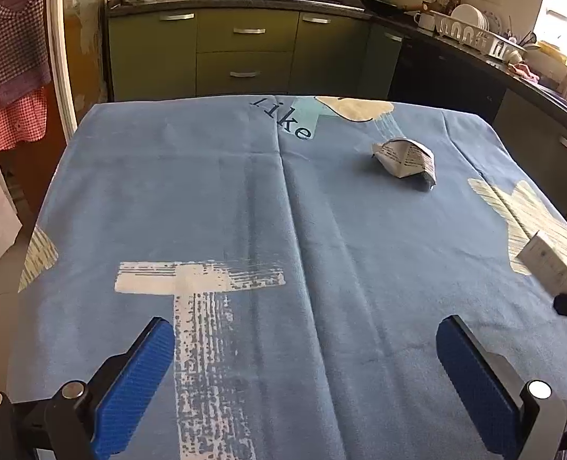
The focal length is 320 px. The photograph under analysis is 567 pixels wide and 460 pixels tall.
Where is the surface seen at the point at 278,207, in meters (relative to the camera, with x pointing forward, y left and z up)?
(0.273, 0.004, 0.019)

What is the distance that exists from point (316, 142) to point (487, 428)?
33.9cm

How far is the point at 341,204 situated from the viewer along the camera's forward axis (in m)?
0.29

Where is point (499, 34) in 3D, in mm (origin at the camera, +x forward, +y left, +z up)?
(1136, -1070, 997)

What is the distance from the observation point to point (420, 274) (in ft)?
0.78

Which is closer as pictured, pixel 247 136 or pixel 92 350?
pixel 92 350

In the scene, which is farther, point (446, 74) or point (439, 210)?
point (446, 74)

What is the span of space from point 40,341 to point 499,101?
3.993ft

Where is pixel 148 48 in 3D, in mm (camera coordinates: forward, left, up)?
(1171, 602, 791)

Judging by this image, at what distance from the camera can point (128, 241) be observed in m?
0.23

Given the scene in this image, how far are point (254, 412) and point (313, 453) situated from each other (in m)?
0.04

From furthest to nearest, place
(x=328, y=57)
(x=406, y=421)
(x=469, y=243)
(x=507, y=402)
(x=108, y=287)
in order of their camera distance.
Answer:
(x=328, y=57)
(x=469, y=243)
(x=108, y=287)
(x=406, y=421)
(x=507, y=402)

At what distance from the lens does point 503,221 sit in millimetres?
303

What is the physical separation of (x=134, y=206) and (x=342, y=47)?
1.55 metres

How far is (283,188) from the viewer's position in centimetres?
29.3

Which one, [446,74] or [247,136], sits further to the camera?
[446,74]

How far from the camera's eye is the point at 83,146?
0.979ft

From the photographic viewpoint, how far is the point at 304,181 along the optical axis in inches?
12.06

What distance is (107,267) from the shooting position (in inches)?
8.25

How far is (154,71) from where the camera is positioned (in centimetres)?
126.0

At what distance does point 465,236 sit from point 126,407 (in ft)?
0.99

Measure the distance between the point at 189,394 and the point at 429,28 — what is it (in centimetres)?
177.8

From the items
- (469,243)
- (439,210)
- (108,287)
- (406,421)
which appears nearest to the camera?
(406,421)
